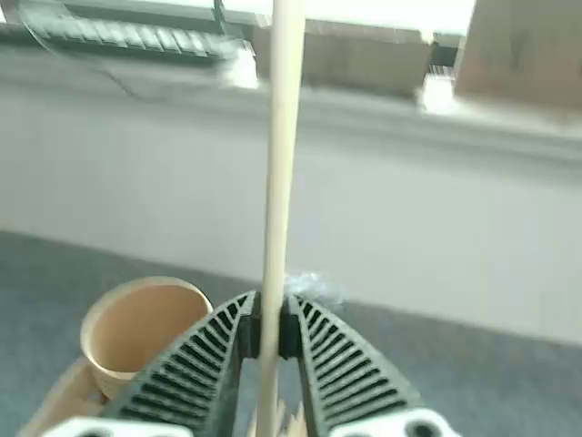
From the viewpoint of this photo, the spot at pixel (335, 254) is 0.550 metres away.
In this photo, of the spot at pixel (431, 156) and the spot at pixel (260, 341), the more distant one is the spot at pixel (431, 156).
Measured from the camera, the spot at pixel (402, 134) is 0.461 metres away.
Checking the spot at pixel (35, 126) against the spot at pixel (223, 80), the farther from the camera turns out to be the spot at pixel (35, 126).
